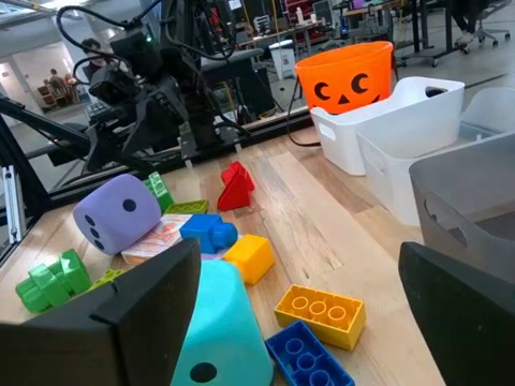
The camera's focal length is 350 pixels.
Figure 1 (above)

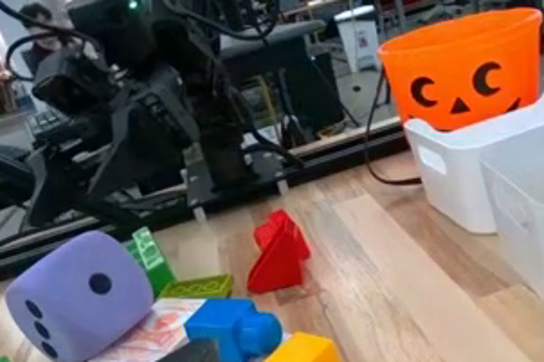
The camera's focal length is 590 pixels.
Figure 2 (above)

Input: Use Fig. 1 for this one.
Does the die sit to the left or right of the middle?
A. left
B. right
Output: A
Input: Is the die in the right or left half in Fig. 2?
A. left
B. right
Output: A
